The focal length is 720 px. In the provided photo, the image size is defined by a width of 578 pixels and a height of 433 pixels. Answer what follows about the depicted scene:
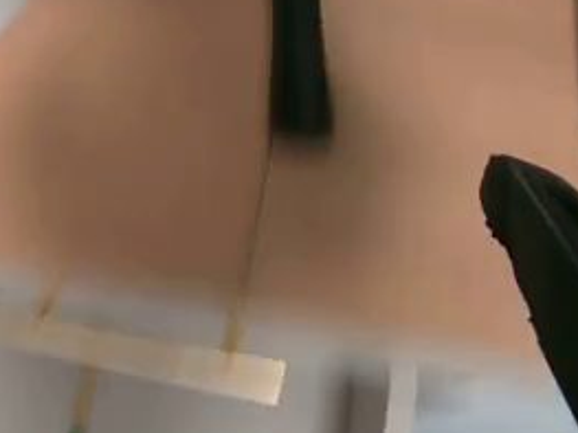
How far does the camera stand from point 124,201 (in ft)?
0.723

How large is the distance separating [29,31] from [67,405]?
0.423 metres

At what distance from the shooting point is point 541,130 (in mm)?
245

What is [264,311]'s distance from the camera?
0.217 metres

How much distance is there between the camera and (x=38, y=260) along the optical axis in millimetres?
212

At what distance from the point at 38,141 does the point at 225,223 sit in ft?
0.216

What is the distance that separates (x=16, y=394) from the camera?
58.0 cm

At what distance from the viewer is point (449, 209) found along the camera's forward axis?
0.231m

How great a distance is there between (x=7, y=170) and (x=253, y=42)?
0.301ft

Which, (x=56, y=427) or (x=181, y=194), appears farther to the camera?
(x=56, y=427)

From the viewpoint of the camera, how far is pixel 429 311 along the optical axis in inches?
8.71

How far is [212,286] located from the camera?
0.217 metres

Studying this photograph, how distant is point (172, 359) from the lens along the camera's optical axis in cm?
22.1

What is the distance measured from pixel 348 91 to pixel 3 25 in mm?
119

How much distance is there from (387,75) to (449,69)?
20mm

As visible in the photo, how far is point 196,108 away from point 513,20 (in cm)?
11.1

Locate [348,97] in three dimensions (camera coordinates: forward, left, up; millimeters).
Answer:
(238, -18, 39)

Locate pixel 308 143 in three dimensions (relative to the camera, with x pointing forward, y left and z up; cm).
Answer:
(23.2, -0.5, 2.3)

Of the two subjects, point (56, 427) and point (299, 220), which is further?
point (56, 427)

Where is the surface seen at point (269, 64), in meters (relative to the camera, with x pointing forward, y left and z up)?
(0.240, 0.007, 0.051)

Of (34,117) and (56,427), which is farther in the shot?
(56,427)
